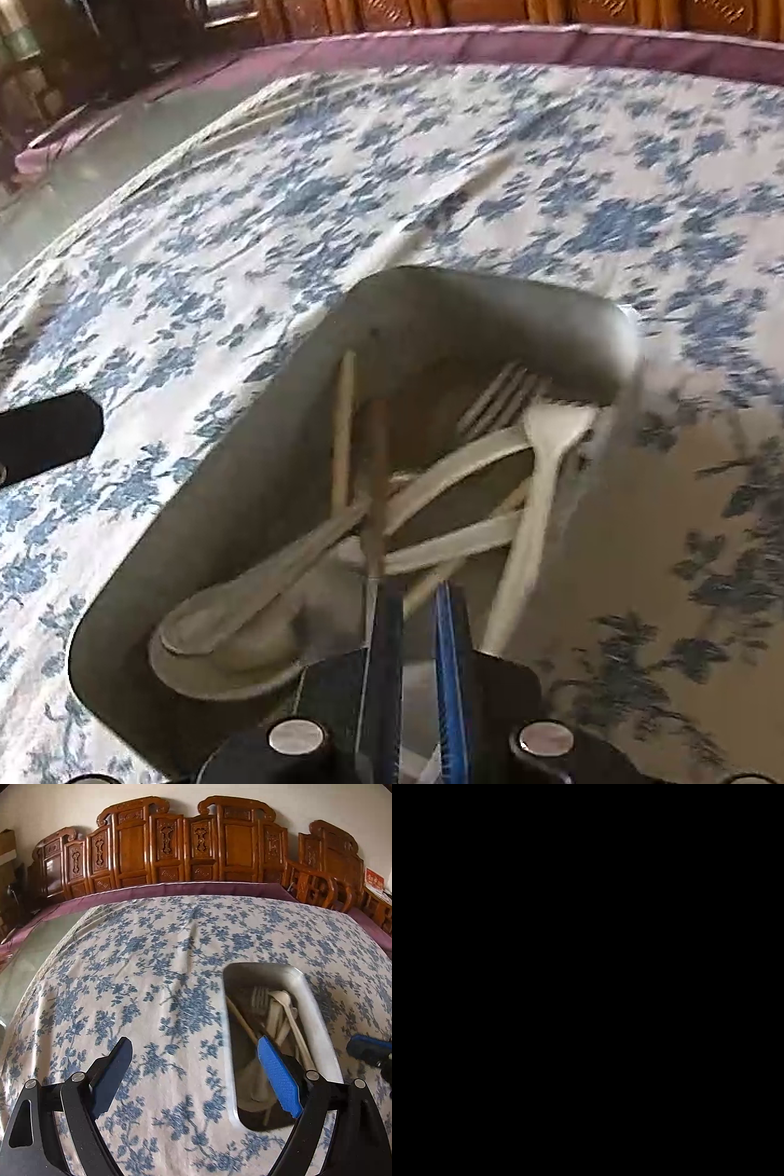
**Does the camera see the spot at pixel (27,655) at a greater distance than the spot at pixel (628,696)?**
Yes

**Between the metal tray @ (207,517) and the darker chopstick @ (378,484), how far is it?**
6.3cm

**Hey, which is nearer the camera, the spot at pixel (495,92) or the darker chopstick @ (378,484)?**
The darker chopstick @ (378,484)

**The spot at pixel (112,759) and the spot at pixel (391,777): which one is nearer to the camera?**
The spot at pixel (391,777)

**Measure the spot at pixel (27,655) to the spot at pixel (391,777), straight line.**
24.5cm

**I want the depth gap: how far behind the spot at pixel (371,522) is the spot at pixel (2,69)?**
116.7cm

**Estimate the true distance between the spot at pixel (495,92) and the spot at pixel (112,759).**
57.7cm

